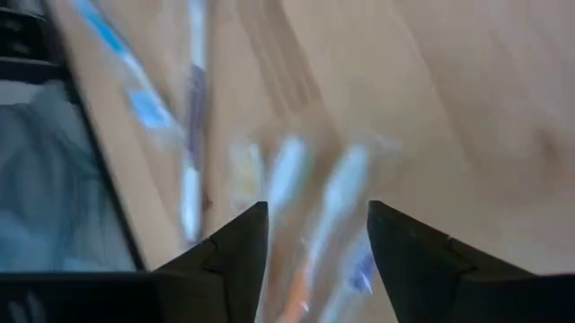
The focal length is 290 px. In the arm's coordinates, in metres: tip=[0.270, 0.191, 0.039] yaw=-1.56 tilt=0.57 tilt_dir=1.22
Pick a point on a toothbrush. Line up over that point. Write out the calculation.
Toothbrush: at (346, 184)
Where the gripper would land: (341, 195)
Offset right in the image ≈ 0.001 m
Offset up in the image ≈ 0.004 m
Image right, in the arm's axes = (cos(yaw), sin(yaw)) = (cos(-1.56), sin(-1.56)) = (0.011, -1.000)
Image up, in the arm's axes = (-sin(yaw), cos(yaw)) = (1.000, 0.011)
Move = offset right · image right + offset up · image up = 0.001 · (0.011, -1.000) + 0.004 · (1.000, 0.011) = (0.004, -0.001) m
Goal = tip + move = (0.270, 0.191) + (0.004, -0.001) = (0.274, 0.190) m
Distance to move = √(0.004² + (-0.001)²) = 0.004 m
Lined up before moving (within 0.02 m)? 0.004 < 0.02, so yes
